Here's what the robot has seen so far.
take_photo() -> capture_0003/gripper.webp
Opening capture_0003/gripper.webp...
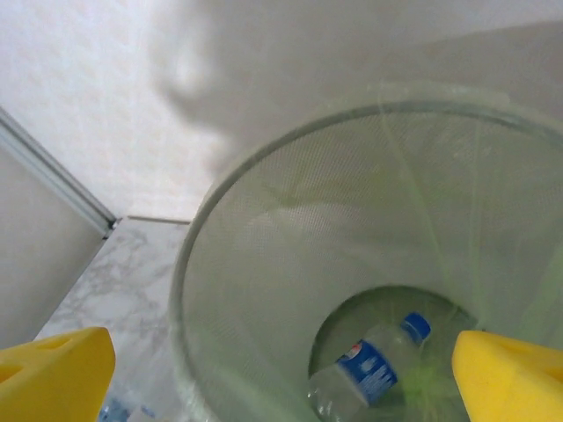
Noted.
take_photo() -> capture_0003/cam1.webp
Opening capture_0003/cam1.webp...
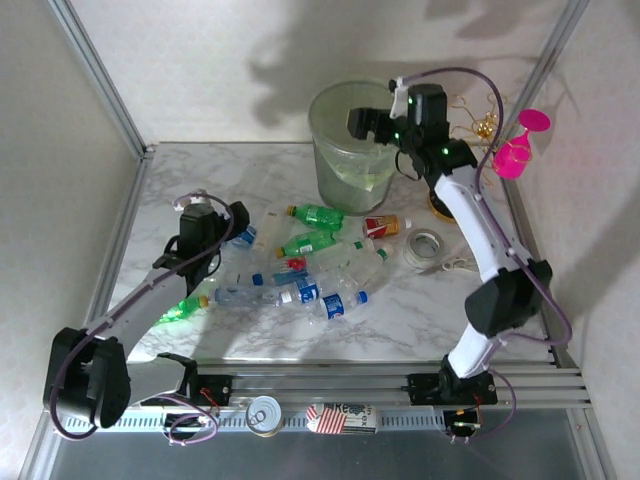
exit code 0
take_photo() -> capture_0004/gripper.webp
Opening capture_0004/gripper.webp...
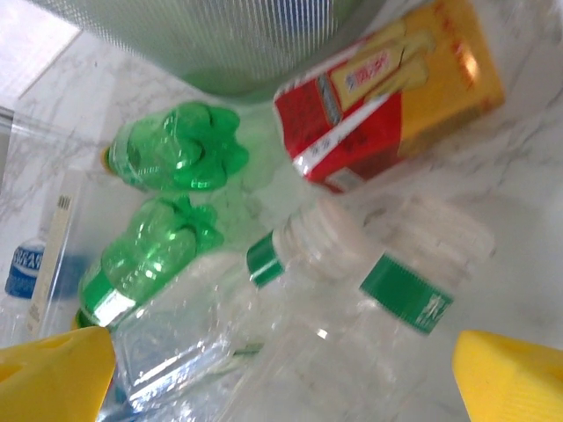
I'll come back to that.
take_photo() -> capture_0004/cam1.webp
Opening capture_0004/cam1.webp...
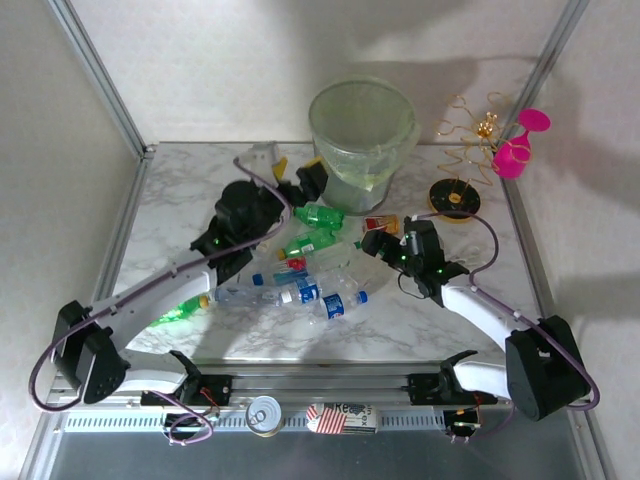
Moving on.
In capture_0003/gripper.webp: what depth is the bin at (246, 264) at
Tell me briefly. Around 30 centimetres.
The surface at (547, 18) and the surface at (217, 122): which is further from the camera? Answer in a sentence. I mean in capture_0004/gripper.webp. The more distant is the surface at (217, 122).
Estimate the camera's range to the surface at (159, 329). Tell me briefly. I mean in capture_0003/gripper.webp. About 56 centimetres from the camera.
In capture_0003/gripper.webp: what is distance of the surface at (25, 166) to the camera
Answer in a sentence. It's about 68 centimetres away.
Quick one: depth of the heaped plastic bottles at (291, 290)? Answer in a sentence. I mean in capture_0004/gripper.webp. The heaped plastic bottles at (291, 290) sit about 17 centimetres away.
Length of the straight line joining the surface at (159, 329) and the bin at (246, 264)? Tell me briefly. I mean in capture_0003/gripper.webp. 34 centimetres
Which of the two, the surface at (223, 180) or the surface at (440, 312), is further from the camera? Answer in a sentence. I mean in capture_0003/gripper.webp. The surface at (440, 312) is further.
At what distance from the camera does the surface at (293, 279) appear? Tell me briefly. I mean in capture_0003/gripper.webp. Somewhere near 36 centimetres.
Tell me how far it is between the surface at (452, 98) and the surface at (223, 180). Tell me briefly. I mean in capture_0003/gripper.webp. Estimated: 18 centimetres.
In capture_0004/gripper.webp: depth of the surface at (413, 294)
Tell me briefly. 13 centimetres or so.
